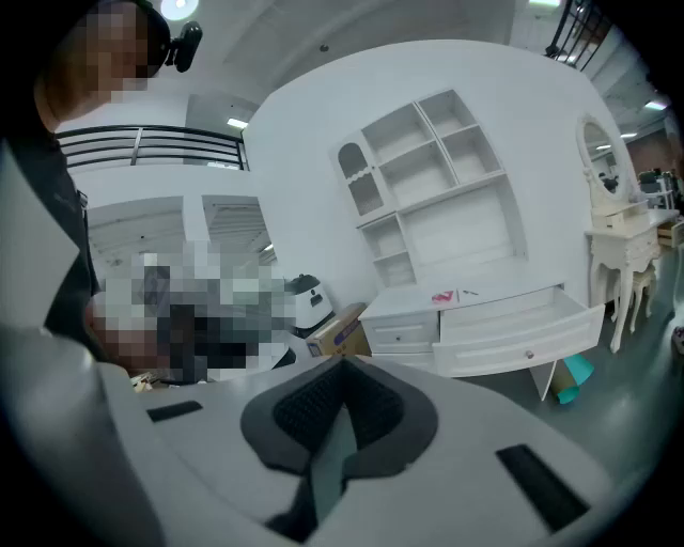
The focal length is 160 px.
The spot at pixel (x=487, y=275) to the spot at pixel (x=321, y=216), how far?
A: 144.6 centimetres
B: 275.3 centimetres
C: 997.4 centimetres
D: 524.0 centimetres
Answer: A
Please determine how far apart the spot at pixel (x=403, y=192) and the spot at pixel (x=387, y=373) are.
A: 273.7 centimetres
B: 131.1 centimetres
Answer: B
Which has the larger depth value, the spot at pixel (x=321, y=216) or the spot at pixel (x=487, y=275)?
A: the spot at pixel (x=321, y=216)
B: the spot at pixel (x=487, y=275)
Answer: A
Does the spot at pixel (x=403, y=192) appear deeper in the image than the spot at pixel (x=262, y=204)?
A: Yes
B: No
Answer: B
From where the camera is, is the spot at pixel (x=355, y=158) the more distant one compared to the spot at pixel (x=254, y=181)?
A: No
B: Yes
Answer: A
